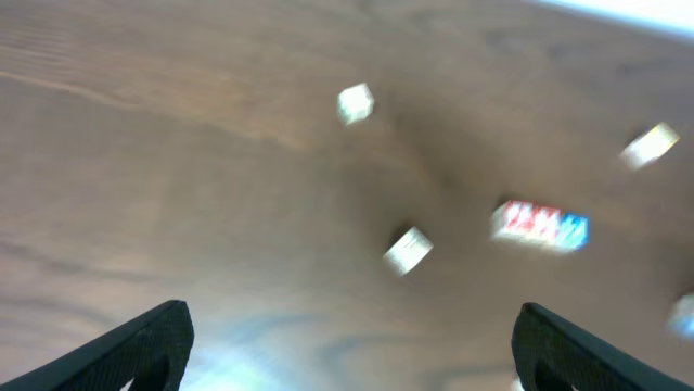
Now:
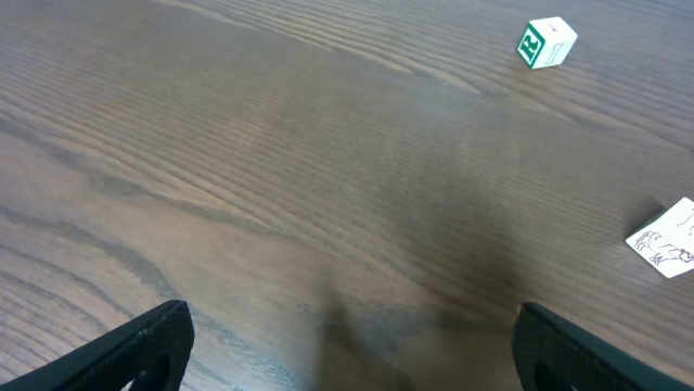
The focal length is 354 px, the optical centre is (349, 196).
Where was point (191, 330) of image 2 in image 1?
on the gripper
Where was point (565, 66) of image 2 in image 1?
[370, 122]
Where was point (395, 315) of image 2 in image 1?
[256, 321]
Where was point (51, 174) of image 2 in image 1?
[13, 267]
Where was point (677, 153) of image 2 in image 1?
[431, 184]
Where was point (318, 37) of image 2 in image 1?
[189, 112]
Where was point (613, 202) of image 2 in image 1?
[386, 227]
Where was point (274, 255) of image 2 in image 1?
[182, 298]
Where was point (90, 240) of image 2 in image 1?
[60, 309]
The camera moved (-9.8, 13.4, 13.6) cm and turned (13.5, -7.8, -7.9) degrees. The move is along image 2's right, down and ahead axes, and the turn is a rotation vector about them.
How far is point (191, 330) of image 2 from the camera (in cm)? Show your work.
Match in image 1: it moves with the camera, so can't triangulate
Depth by eye ≈ 9.9 cm
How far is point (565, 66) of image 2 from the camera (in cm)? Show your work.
Match in image 1: (370, 122)
Lens distortion: small
Without the rotation = (370, 122) rotated by (-13.5, 7.8, 7.9) degrees = (423, 213)
Disparity in y = 213 - 66 = 147 px
Pixels from centre = 213 - 196 = 17 px
Depth = (focal length · move down - pixels from centre · move ahead) / disparity = (354 · 13.4 - 17 · 13.6) / 147 = (4743.6 - 231.2) / 147 = 4512.4 / 147 = 30.7 cm
